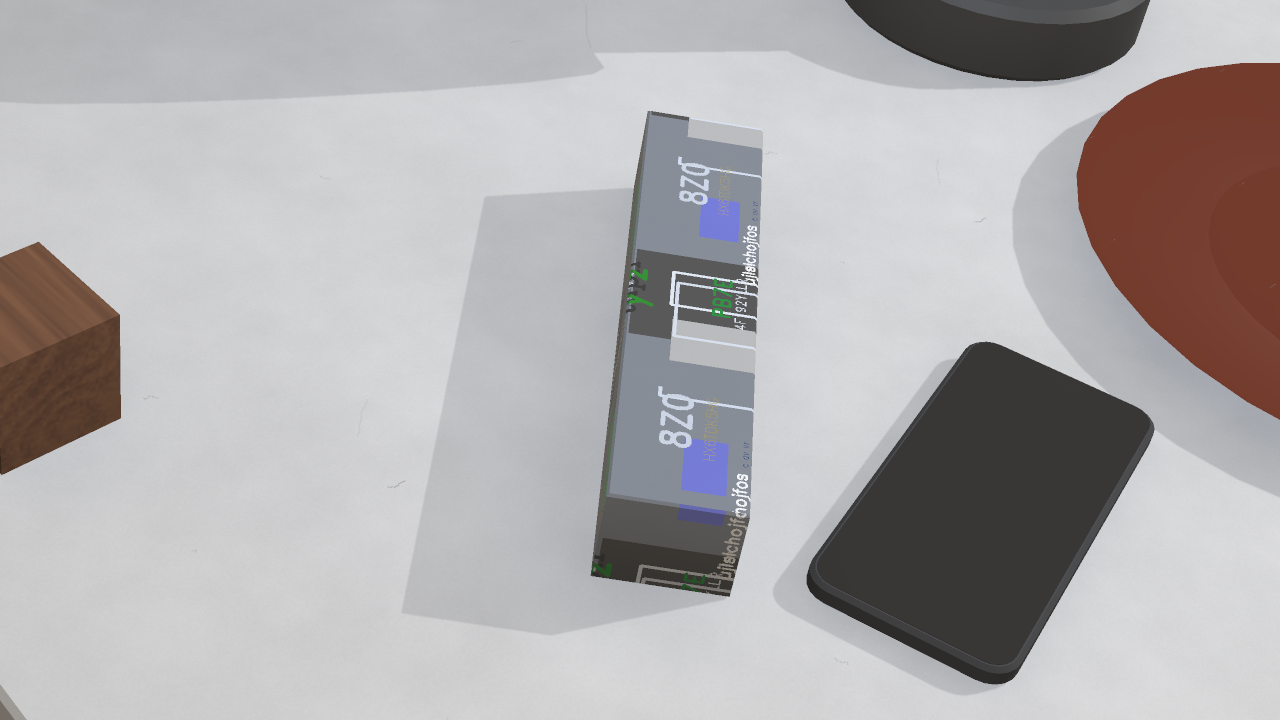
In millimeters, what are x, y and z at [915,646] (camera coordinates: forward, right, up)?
(652, 83, -86)

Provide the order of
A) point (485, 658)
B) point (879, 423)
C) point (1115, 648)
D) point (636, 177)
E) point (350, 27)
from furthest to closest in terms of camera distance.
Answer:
point (350, 27) → point (636, 177) → point (879, 423) → point (1115, 648) → point (485, 658)

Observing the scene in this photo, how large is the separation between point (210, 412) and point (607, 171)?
0.200 meters

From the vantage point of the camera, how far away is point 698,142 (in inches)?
30.57

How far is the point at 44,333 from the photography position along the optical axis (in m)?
0.639

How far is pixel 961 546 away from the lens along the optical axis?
26.74 inches

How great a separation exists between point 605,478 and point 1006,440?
147mm

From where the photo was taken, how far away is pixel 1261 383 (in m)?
0.756

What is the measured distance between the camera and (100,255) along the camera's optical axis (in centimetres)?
73.6

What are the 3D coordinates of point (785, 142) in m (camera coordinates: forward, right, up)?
(0.849, 0.057, 0.086)

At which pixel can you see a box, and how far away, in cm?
[684,362], 68.4 cm

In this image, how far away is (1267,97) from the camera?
0.904 metres

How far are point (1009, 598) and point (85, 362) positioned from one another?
0.291 meters

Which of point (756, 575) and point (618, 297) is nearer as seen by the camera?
point (756, 575)

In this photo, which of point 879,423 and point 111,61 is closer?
point 879,423

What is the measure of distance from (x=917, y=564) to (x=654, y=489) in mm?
92

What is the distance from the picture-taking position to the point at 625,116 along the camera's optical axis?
846mm

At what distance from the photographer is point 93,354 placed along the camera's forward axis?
0.652 m
